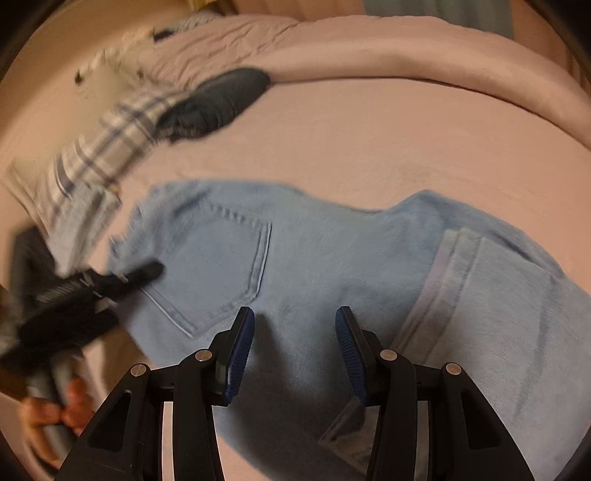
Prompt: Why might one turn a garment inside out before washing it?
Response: To help protect its colour from fading.

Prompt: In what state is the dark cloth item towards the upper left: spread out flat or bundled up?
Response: It is bundled up into a compact shape.

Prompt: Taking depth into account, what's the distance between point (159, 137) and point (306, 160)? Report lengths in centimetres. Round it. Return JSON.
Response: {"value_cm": 48}

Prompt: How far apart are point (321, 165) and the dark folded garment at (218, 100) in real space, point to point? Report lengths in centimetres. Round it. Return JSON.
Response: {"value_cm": 27}

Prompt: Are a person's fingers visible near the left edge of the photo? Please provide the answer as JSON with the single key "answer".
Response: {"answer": "yes"}

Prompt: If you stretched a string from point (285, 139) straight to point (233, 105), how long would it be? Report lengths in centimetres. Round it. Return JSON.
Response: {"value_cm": 17}

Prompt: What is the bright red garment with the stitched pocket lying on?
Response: The garment is blue, not red; it lies on a pinkish cover.

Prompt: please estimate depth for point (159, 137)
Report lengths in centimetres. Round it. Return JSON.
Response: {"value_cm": 47}

